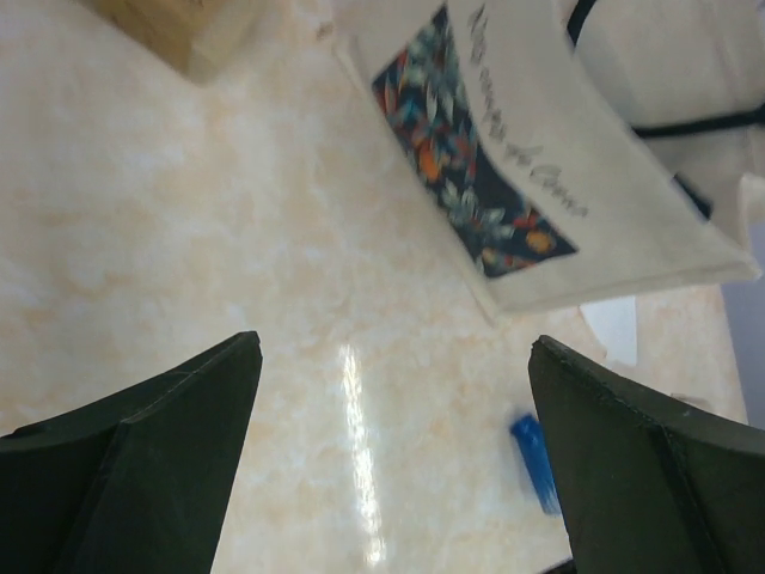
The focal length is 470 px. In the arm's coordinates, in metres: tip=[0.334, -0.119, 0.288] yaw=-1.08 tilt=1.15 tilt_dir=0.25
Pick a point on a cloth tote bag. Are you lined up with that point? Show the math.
Cloth tote bag: at (556, 212)
Spot straight below the gripper: (242, 374)
Error right in the image ≈ 0.197 m
Error up in the image ≈ 0.120 m
Image right, in the arm's axes = (cos(yaw), sin(yaw)) = (cos(-1.08), sin(-1.08)) = (0.471, -0.882)
Image up, in the arm's axes = (-sin(yaw), cos(yaw)) = (0.882, 0.471)
Move = error right · image right + error up · image up = 0.197 · (0.471, -0.882) + 0.120 · (0.882, 0.471) = (0.199, -0.117) m
Goal = tip + move = (0.334, -0.119) + (0.199, -0.117) = (0.533, -0.236) m
Distance to move = √(0.199² + (-0.117)²) = 0.231 m
Lined up (within 0.02 m)? 0.231 ≥ 0.02, so no
